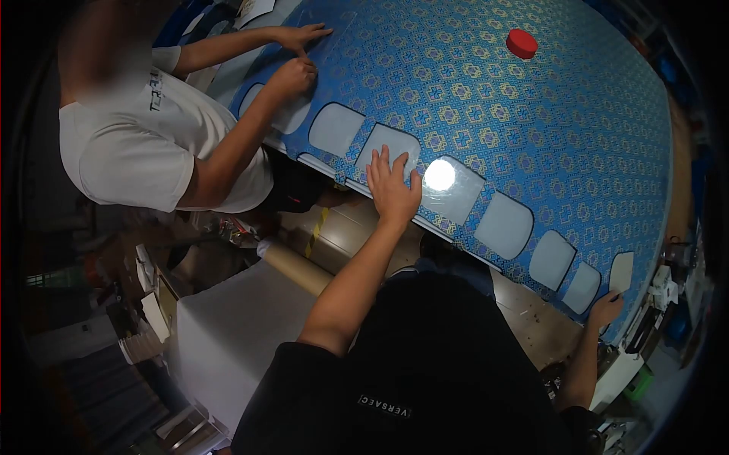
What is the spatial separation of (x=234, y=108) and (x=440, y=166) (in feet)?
4.553

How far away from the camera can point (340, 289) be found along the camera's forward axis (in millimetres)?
389

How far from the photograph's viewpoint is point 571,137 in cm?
37.4

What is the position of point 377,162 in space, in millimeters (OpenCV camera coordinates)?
(26, -131, 482)

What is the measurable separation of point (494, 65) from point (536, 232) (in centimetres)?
41.5

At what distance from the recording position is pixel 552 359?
1070 millimetres

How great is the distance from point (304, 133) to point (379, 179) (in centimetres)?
24.5

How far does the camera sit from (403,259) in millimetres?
1440

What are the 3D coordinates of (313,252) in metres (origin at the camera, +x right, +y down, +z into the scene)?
(-0.358, 0.194, 1.593)

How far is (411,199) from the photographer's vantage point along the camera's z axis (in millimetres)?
453

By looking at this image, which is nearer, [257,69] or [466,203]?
[466,203]

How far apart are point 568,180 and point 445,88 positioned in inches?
14.59

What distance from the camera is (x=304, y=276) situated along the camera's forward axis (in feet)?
4.643

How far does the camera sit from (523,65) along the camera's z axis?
0.385 m

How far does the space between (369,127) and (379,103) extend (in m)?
0.065

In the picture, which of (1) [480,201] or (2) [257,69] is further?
(2) [257,69]

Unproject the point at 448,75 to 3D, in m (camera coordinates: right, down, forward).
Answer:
(0.199, -0.354, 0.447)

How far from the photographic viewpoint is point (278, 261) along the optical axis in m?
1.451

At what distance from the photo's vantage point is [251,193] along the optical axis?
2.034 ft

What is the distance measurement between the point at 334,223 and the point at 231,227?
736 mm
